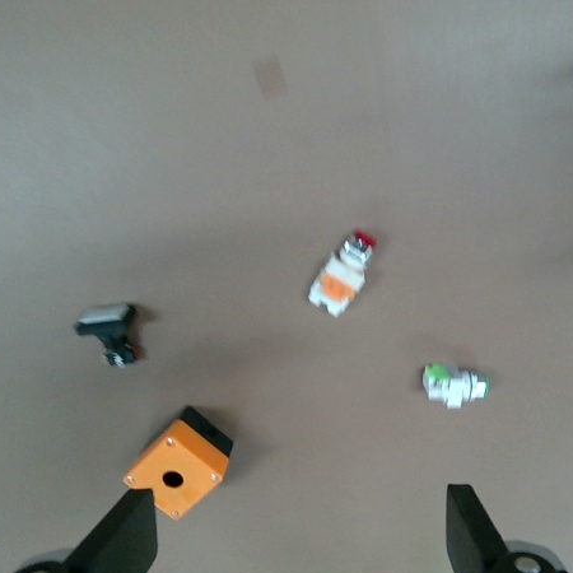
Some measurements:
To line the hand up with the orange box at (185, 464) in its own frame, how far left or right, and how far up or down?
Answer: Move 14.2 cm to the left and 12.1 cm down.
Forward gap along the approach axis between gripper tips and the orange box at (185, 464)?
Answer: The orange box at (185, 464) is 32.3 cm ahead.
